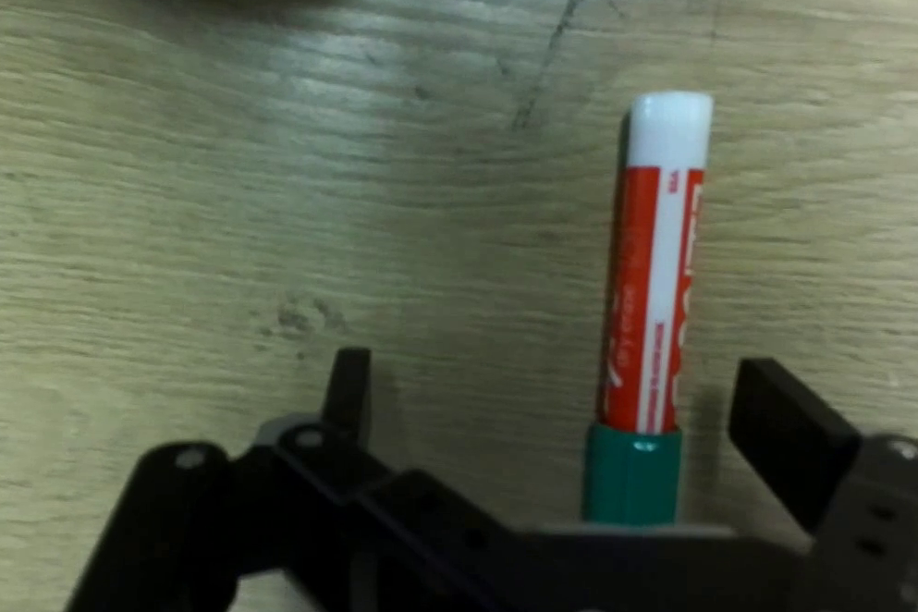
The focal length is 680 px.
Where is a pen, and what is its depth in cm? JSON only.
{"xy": [651, 287], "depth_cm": 16.2}
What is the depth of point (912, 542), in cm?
8.6
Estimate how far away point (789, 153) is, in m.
0.174
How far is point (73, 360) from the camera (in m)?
0.168
